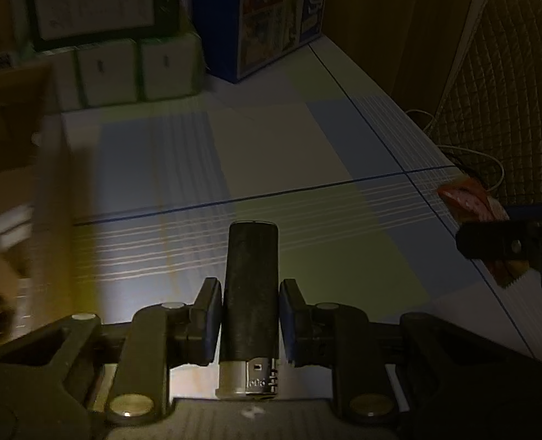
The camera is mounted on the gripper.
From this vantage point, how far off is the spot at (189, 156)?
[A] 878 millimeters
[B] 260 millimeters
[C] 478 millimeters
C

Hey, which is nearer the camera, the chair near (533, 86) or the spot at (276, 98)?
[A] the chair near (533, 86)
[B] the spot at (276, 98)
B

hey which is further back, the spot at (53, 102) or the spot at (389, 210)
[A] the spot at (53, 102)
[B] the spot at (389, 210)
B

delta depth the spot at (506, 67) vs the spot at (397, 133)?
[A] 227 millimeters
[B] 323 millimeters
A

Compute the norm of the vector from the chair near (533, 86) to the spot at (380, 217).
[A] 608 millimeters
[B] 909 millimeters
A

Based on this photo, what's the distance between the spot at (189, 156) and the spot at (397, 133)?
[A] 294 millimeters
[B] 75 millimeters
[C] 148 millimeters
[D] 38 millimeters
A

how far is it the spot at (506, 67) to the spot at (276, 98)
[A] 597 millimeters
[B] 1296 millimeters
A

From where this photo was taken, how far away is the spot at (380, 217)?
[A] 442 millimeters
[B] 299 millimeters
A

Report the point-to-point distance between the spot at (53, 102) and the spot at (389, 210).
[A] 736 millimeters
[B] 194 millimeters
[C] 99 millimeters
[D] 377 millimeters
D

